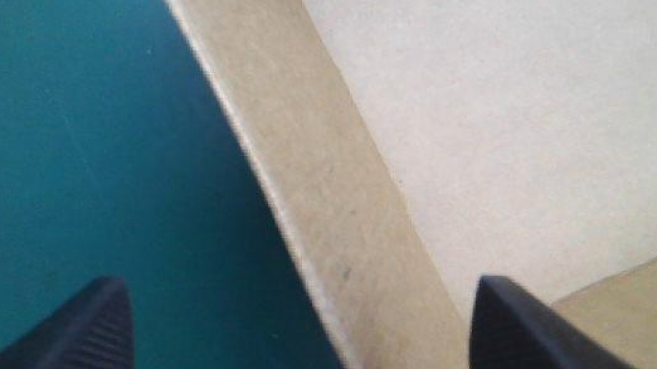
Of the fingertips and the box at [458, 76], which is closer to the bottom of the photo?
the fingertips
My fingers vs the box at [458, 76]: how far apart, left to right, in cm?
5.9 centimetres right
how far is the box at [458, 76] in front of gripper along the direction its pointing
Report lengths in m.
0.128 metres
